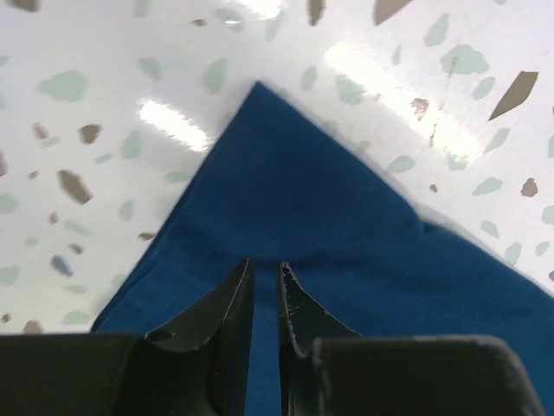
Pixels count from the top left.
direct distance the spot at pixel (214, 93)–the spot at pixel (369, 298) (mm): 150
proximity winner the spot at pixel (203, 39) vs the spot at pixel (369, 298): spot at pixel (203, 39)
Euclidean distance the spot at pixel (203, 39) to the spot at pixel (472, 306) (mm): 217
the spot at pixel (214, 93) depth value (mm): 164
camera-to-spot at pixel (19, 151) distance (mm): 176
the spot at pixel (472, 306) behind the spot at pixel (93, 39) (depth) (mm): 58
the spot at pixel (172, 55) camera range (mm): 157
